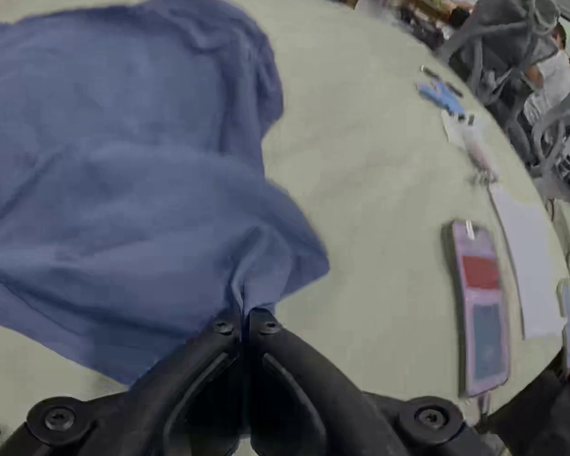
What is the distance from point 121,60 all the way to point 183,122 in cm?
12.9

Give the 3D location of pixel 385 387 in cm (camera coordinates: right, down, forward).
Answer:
(6.6, 10.1, 14.2)

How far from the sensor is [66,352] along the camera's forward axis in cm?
9.2

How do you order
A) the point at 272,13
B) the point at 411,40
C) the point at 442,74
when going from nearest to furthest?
the point at 272,13 < the point at 442,74 < the point at 411,40

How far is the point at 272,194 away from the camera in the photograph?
0.14m

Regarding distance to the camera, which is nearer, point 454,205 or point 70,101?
point 70,101

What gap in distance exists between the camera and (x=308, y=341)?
0.14 m

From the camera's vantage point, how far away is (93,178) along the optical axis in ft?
0.38

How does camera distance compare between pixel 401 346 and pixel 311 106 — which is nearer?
pixel 401 346

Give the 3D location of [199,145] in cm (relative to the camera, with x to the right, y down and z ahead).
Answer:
(-6.1, -6.0, 17.8)

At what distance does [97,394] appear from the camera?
9.4cm

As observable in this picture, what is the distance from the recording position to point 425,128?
1.041 ft

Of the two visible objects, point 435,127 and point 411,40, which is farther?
point 411,40

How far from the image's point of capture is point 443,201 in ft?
0.81

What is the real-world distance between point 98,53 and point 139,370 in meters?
0.31

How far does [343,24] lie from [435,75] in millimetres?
257

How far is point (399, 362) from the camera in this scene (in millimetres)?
153

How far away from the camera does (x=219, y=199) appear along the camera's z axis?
0.13 m

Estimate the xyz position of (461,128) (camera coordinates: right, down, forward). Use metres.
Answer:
(0.286, -0.144, 0.341)

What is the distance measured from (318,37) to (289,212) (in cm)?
41.5

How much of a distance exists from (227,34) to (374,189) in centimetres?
23.7

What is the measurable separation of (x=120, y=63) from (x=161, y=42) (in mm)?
62

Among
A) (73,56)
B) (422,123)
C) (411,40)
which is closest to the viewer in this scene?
(73,56)
